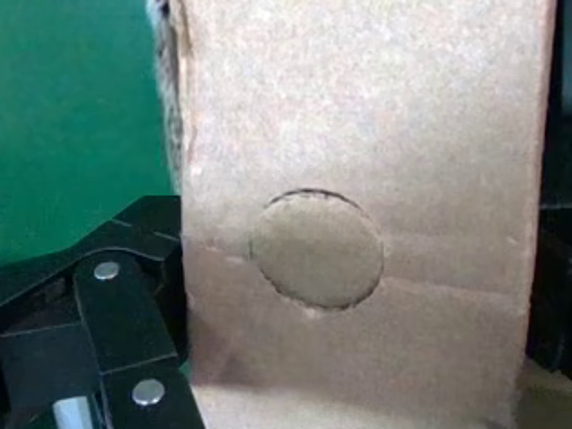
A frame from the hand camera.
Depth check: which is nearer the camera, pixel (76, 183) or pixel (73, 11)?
Pixel (73, 11).
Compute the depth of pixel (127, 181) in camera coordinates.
About 134 centimeters.
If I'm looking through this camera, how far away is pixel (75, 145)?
About 134 centimeters.
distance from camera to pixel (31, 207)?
About 147 centimeters.
